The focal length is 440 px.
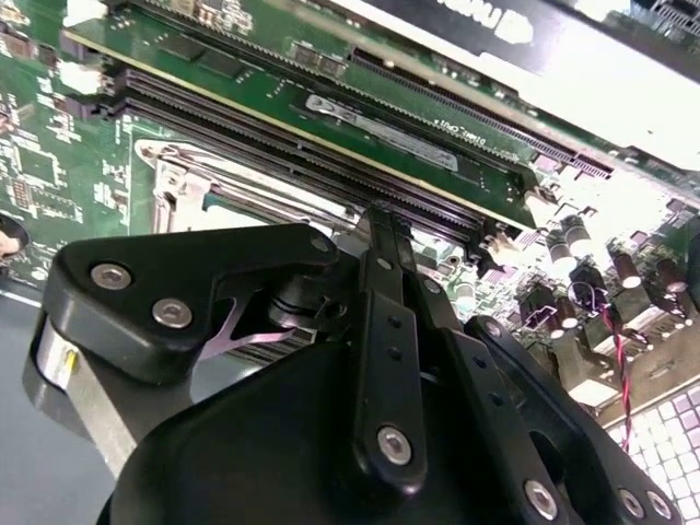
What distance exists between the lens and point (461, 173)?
0.13m

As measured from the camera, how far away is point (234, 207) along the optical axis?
0.17 m

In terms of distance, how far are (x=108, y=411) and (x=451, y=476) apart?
0.180ft

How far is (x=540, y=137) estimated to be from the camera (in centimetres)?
12.8

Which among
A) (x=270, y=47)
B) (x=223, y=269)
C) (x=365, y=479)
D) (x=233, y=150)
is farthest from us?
(x=233, y=150)

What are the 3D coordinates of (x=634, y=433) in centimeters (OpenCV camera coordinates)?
(11.0, 6.7, 16.5)

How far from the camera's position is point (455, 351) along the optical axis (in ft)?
0.30

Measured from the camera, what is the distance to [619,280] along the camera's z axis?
0.16m

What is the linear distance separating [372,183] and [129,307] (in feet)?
0.33

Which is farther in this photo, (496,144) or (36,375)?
(496,144)

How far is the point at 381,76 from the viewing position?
132 millimetres

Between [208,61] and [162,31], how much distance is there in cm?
1.8

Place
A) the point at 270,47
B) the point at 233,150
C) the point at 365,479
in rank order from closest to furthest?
the point at 365,479
the point at 270,47
the point at 233,150

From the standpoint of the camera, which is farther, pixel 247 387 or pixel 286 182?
pixel 286 182

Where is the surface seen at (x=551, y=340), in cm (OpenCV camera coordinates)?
(9.4, 3.7, 19.9)

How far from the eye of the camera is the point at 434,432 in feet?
0.26

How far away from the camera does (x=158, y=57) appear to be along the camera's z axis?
4.39 inches

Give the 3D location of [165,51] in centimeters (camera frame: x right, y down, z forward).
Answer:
(-4.9, -5.5, 11.4)

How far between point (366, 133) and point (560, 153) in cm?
5.9

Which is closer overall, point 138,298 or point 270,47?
point 138,298

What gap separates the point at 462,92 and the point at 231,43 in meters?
0.09

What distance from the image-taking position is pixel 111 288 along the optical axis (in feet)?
0.23
